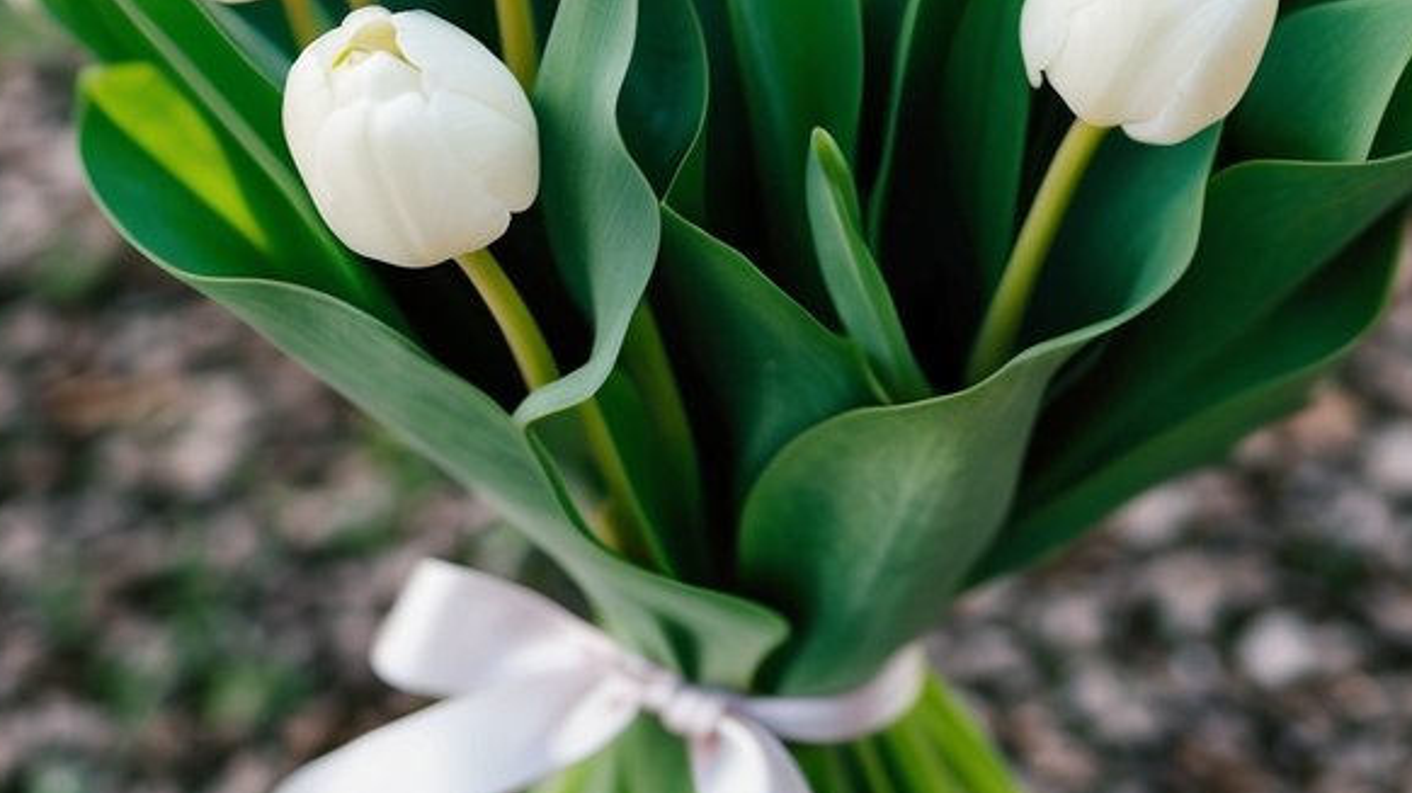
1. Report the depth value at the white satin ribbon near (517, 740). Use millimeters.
The white satin ribbon near (517, 740) lies at roughly 825 mm from the camera.
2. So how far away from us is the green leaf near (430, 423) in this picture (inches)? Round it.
The green leaf near (430, 423) lies at roughly 28 in from the camera.
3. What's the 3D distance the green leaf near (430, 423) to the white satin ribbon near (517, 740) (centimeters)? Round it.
A straight line from the green leaf near (430, 423) to the white satin ribbon near (517, 740) would be 15 cm long.
